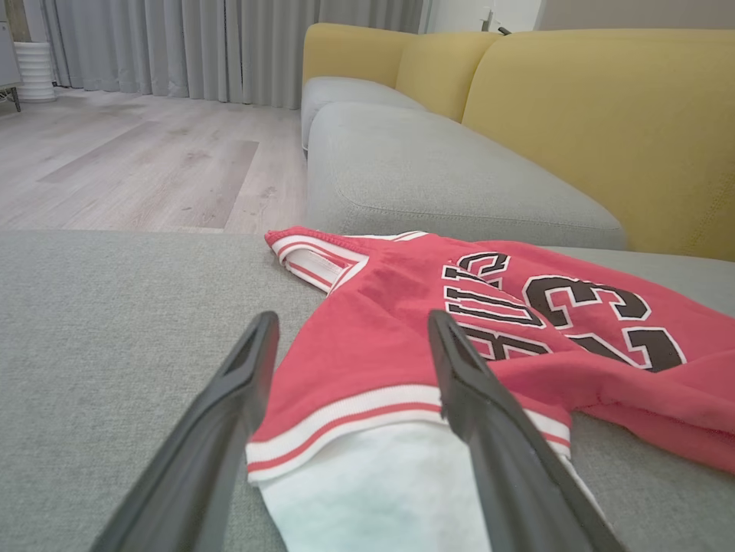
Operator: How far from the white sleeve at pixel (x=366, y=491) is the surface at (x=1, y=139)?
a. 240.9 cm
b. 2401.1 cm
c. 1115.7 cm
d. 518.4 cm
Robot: a.
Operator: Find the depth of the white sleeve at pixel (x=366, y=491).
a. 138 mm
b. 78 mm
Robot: a.
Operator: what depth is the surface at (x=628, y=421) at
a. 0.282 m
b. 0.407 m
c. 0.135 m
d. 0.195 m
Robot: d.
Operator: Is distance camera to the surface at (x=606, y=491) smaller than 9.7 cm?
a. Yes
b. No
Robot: b.
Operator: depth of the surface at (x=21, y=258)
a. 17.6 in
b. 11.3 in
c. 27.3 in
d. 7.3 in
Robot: b.
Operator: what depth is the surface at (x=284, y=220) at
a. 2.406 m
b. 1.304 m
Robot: b.
